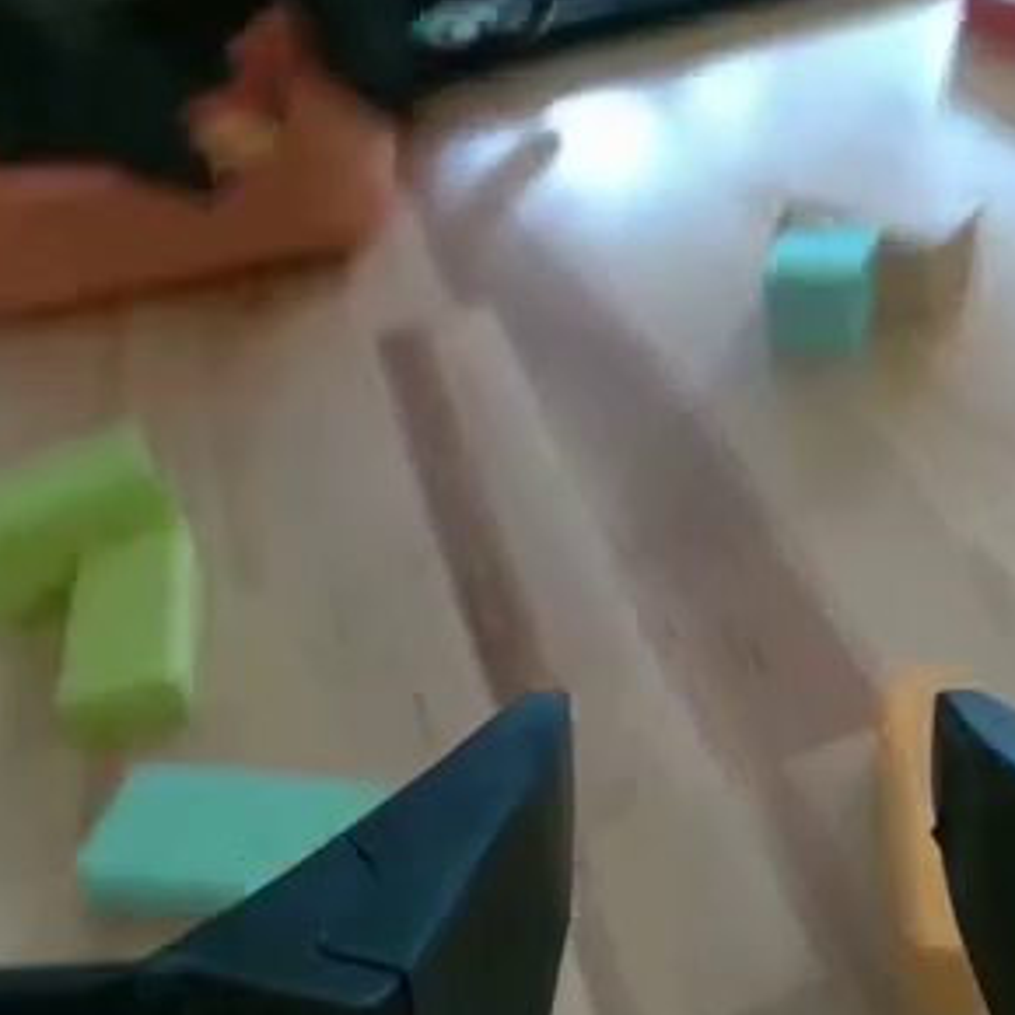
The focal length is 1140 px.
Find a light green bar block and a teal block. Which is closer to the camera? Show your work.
Light green bar block: at (134, 603), depth: about 29.5 cm
Teal block: at (820, 288), depth: about 35.0 cm
Depths: 29.5 < 35.0
Closer: light green bar block
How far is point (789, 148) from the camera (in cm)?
48.0
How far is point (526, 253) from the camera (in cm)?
43.9
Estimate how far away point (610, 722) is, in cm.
26.8
